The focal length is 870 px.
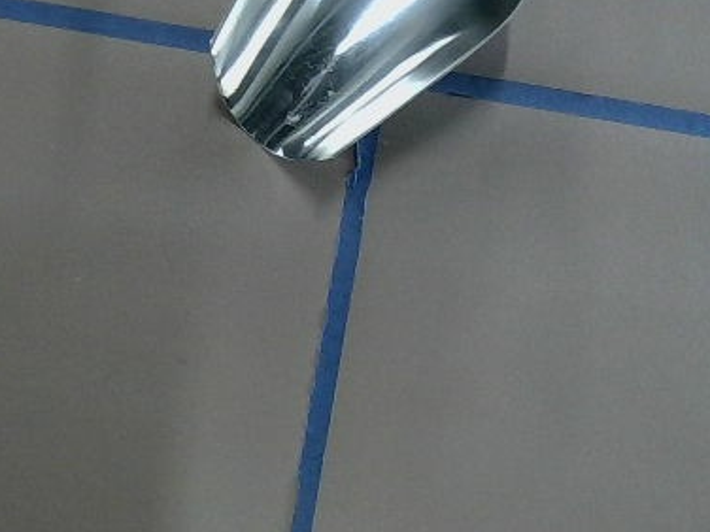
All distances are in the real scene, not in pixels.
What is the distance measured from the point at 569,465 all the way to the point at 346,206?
148 mm

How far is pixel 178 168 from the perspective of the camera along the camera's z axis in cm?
37.5

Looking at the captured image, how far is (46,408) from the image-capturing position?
367 millimetres

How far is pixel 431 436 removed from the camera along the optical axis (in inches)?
14.91

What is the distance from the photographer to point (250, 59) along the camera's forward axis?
0.362m

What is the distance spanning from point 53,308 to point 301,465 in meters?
0.126

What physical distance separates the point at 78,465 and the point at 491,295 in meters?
0.193

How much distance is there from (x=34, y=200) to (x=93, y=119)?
43mm

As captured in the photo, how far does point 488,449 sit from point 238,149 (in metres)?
0.169

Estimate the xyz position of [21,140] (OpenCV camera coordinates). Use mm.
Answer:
(-144, -54, 370)

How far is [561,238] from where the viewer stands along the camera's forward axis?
0.386 meters

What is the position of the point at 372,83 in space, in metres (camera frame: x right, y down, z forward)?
(0.007, -0.074, 0.358)

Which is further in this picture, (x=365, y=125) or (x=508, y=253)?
(x=508, y=253)

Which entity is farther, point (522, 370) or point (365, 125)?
point (522, 370)

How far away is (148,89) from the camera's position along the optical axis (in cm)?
37.5

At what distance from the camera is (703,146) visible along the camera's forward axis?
0.392m

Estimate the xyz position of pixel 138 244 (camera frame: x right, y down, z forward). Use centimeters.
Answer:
(-9.3, -0.9, 37.2)

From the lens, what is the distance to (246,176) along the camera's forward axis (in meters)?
0.377

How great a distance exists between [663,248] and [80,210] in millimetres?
253

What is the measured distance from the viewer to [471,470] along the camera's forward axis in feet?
1.245
